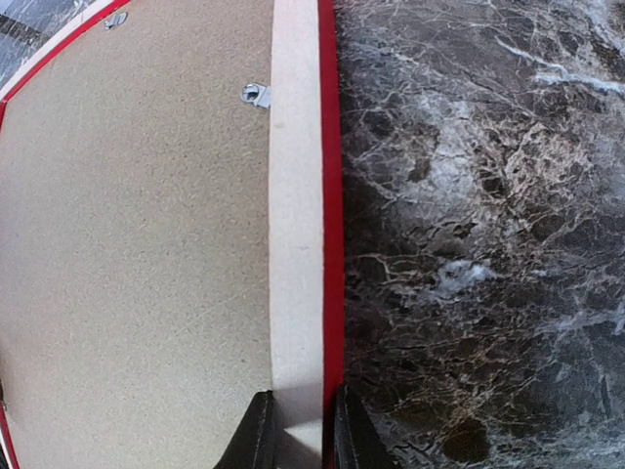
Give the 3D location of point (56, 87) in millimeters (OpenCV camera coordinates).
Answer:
(-163, -97, 164)

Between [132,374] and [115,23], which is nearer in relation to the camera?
[132,374]

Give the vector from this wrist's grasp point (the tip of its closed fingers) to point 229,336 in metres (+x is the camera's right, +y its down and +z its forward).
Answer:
(-0.025, -0.018, 0.014)

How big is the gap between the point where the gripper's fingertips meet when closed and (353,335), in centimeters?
2.6

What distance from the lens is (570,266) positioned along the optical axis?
77mm

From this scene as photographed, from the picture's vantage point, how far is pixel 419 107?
0.318 feet

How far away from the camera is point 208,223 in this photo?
11.1 centimetres

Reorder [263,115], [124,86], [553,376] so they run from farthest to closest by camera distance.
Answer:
[124,86], [263,115], [553,376]

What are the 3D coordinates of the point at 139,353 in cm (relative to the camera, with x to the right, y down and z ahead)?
(-6.9, 4.9, 12.3)

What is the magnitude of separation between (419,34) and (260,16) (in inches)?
2.57

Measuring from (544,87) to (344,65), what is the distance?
0.069 meters

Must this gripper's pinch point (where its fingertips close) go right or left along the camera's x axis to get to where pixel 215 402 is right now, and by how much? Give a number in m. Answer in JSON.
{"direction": "left", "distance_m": 0.033}

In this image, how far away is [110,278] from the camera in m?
0.129

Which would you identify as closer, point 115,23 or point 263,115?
point 263,115

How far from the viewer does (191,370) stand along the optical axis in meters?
0.113

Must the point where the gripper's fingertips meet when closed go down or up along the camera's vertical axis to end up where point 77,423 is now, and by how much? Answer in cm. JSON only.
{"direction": "down", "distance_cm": 5.7}

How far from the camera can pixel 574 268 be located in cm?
7.6

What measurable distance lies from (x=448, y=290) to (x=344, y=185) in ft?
0.150

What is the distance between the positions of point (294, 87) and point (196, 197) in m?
0.052

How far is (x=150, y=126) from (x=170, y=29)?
0.180 feet

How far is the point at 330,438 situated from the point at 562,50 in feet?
0.447

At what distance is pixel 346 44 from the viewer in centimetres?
10.7

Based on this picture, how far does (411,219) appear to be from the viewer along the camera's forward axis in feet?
0.316

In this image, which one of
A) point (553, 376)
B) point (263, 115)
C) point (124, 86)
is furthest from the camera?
point (124, 86)

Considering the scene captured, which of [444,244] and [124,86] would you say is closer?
[444,244]

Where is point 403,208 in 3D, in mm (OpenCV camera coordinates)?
(30, -8, 97)

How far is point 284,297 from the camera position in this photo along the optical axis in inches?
3.36
